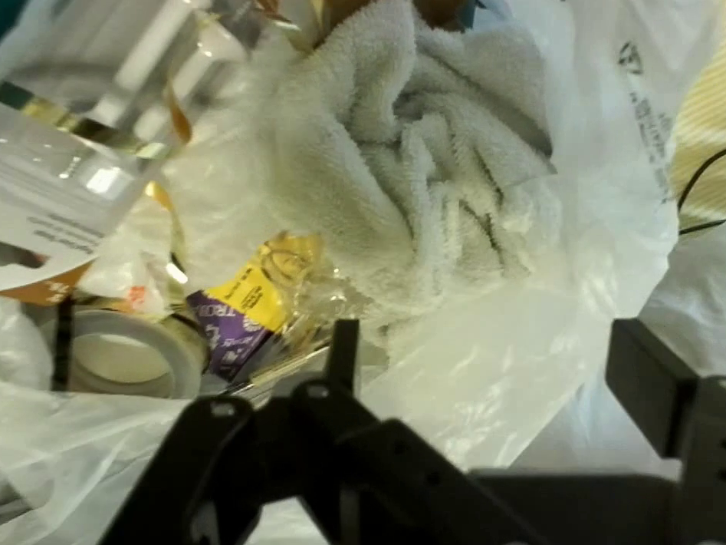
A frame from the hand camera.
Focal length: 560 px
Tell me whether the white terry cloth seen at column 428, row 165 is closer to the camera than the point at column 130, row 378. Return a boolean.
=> True
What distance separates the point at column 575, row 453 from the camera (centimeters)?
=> 55.5 cm
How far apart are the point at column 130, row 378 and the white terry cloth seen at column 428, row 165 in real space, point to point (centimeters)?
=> 18.1 cm
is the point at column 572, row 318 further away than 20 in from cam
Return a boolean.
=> False
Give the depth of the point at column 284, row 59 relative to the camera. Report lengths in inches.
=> 8.9 in
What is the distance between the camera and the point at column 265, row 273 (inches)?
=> 12.8 in
